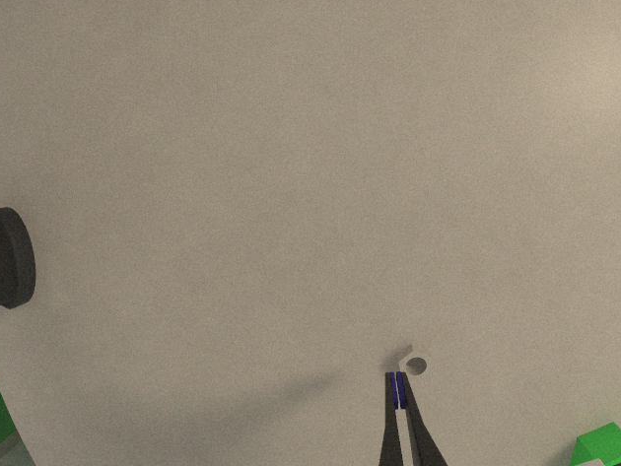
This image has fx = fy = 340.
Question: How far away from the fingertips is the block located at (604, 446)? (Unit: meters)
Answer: 0.208

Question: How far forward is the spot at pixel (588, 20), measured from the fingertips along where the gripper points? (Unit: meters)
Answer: 0.029

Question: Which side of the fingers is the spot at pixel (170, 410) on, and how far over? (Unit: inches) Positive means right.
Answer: -6.5

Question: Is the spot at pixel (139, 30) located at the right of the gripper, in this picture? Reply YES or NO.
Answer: NO.

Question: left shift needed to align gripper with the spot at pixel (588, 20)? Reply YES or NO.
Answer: NO.

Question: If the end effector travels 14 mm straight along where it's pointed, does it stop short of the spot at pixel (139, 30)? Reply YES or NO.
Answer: YES.

